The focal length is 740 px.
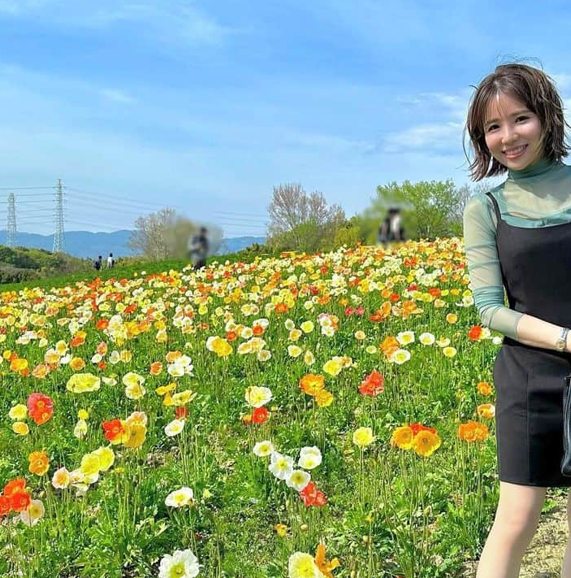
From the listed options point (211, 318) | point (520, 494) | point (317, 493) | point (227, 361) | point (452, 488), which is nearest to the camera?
point (520, 494)

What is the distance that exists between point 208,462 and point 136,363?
97.3 inches

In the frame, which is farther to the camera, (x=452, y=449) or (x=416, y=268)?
(x=416, y=268)

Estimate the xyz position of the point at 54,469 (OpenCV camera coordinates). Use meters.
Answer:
(-1.43, 1.12, 4.59)

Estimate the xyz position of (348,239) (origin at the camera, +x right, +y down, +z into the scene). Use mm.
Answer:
(1978, -1545, 23579)

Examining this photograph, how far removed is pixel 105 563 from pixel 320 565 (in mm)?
1299

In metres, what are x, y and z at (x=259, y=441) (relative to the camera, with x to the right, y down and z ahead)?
(-0.16, 0.92, 4.48)

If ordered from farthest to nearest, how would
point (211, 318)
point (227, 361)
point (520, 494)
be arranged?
point (211, 318), point (227, 361), point (520, 494)

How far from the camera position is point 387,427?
458 cm

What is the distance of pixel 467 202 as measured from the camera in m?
2.31

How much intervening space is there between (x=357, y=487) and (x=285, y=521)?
432 mm

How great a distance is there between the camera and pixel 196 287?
9159mm

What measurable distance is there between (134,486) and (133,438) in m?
0.75

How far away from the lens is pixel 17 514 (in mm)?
3604

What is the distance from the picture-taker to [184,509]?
3.66m

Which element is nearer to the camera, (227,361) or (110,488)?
(110,488)

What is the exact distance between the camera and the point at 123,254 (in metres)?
33.0

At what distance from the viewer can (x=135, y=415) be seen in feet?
11.1

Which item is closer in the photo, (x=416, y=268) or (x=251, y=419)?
(x=251, y=419)

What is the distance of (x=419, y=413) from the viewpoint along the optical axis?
4.73m

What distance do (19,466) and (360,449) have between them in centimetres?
211

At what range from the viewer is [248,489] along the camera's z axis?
12.5 ft

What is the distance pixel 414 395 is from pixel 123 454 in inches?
78.2
